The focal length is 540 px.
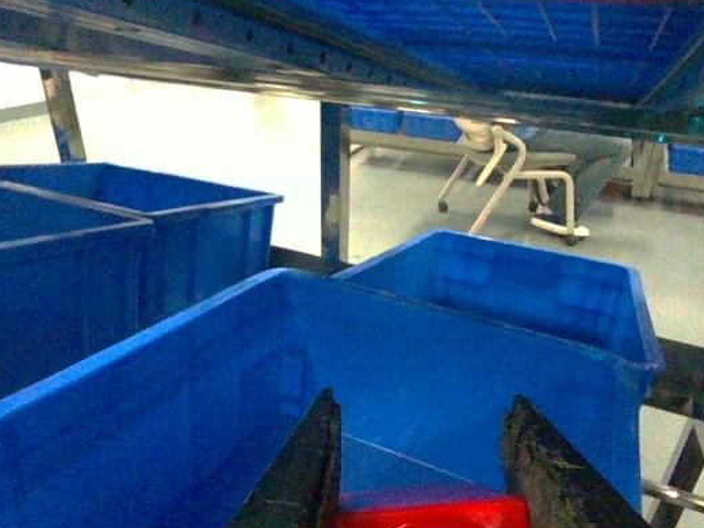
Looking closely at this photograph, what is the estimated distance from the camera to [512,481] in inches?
3.22

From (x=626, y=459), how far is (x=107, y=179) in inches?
44.58

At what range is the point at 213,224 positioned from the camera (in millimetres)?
857

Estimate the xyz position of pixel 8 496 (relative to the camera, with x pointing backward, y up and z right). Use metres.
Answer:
(-0.293, -0.125, -0.184)

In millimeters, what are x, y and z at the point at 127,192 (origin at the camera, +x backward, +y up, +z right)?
(-1149, 146, -464)

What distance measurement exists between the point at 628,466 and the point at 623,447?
0.061ft

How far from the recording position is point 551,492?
7.1 cm

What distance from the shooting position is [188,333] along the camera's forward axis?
408 mm

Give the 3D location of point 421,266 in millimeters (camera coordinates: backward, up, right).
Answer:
(-839, -4, 107)

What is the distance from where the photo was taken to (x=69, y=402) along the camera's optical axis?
12.53 inches

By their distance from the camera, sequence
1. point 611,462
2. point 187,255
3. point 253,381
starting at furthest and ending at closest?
point 187,255 → point 253,381 → point 611,462

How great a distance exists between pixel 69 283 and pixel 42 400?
34.8 centimetres

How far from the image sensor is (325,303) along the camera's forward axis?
51.3 centimetres

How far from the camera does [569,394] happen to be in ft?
1.404

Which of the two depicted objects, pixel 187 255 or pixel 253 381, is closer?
pixel 253 381

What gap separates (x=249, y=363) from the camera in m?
0.494

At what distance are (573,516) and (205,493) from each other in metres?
0.444

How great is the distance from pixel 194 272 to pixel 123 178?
431mm

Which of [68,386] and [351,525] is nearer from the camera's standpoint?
[351,525]

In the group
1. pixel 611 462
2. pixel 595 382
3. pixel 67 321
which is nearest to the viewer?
pixel 611 462

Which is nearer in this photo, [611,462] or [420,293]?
[611,462]

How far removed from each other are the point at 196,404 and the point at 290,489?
1.279 ft

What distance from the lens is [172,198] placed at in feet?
3.600
